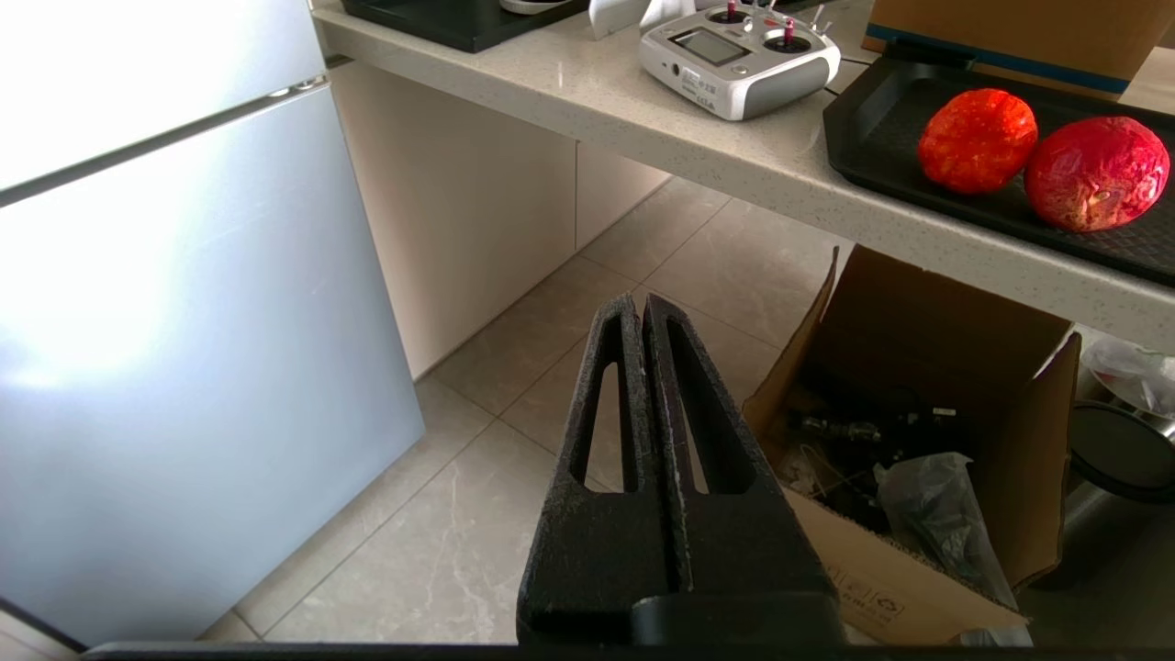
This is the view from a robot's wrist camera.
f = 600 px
### Please work out how wide the deeper red fruit located at (977, 143) is.
(A) 0.075 m (B) 0.050 m (C) 0.114 m (D) 0.171 m
A

### what depth is the cardboard box located at (907, 331) at
(A) 0.295 m (B) 1.201 m (C) 0.752 m (D) 0.471 m
B

### Roughly how far is the black tray located at (878, 113) from the deeper red fruit located at (977, 143) in the actual scene?
(A) 0.093 m (B) 0.142 m (C) 0.062 m (D) 0.216 m
B

